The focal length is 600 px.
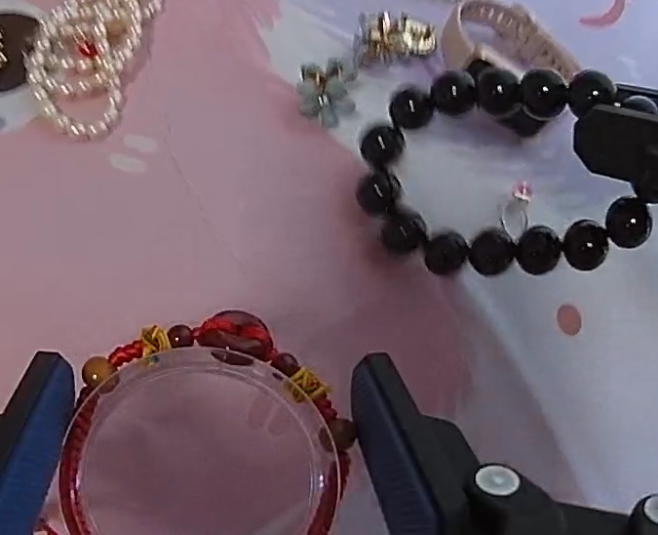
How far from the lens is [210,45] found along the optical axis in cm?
21.1

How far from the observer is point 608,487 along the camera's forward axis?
7.78 inches

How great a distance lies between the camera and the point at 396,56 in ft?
0.779

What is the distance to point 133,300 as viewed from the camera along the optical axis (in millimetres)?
170

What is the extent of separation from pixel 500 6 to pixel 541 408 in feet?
0.564

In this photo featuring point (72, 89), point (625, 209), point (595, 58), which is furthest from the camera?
point (595, 58)

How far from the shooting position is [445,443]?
8.3 centimetres

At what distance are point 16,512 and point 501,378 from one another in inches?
6.51

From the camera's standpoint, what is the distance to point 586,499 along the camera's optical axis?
0.634ft

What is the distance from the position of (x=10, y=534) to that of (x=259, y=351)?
0.068 metres

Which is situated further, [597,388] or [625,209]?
[597,388]

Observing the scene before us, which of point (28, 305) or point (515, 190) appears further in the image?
point (515, 190)

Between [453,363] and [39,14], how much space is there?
0.198 m

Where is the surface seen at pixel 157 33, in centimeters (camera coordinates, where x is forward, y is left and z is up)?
(20.6, 6.3, 8.8)

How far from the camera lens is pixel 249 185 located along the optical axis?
195 mm

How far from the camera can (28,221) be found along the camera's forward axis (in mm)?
167

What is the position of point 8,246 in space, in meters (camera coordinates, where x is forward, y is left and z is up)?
(0.162, 0.096, 0.005)
